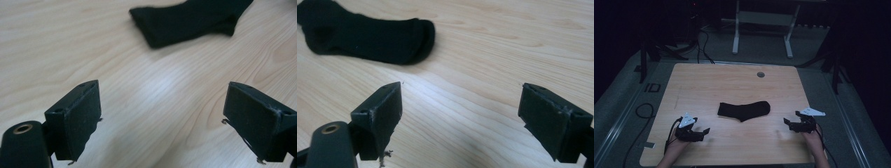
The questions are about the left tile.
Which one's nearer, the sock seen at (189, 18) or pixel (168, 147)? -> pixel (168, 147)
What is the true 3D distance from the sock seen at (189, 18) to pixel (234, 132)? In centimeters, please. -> 16.6 centimeters
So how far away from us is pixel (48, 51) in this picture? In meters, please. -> 0.168 meters
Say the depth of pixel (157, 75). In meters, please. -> 0.164 meters
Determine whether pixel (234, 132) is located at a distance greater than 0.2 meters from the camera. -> no
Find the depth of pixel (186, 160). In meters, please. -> 0.117 meters
